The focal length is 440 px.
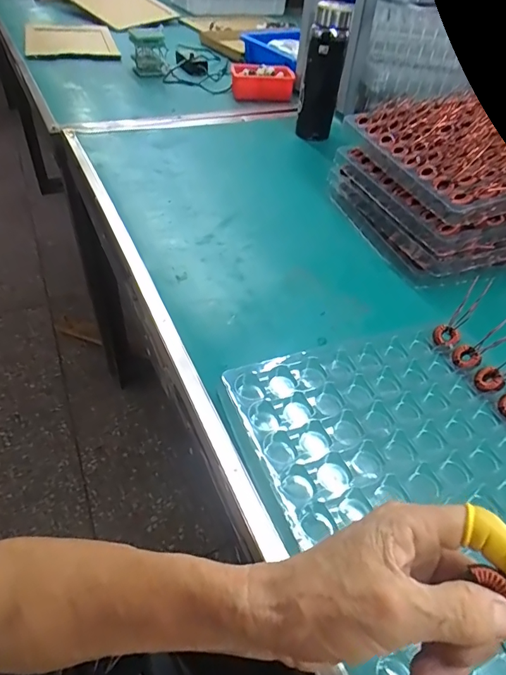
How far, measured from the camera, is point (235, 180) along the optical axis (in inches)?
29.43

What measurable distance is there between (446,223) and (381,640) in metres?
0.481

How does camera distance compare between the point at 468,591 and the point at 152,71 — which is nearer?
the point at 468,591

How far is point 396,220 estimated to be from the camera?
0.618 m

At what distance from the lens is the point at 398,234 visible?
616mm

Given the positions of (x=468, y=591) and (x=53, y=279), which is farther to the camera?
(x=53, y=279)

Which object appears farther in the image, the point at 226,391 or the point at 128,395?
the point at 128,395

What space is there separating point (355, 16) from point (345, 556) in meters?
1.003

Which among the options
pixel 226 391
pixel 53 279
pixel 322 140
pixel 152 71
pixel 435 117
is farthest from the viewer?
pixel 53 279

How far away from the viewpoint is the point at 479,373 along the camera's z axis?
45.4 centimetres

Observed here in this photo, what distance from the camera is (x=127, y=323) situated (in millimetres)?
1130

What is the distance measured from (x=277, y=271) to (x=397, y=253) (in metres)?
0.171

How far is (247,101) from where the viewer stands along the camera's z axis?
1.062 m

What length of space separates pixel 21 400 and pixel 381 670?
1.208 meters

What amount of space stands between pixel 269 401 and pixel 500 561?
0.748 ft

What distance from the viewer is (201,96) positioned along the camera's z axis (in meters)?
1.073

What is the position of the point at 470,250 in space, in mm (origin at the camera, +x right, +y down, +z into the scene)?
(281, -112, 567)

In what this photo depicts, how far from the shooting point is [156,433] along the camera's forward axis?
3.995 feet

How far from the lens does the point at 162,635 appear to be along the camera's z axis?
232mm

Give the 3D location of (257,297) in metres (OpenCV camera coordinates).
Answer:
(0.005, -0.049, 0.537)

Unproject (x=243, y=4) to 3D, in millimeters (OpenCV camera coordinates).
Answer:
(-38, -1365, 1807)

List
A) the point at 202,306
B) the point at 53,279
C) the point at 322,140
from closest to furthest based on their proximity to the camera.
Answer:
the point at 202,306 < the point at 322,140 < the point at 53,279

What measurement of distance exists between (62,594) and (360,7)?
3.467 ft
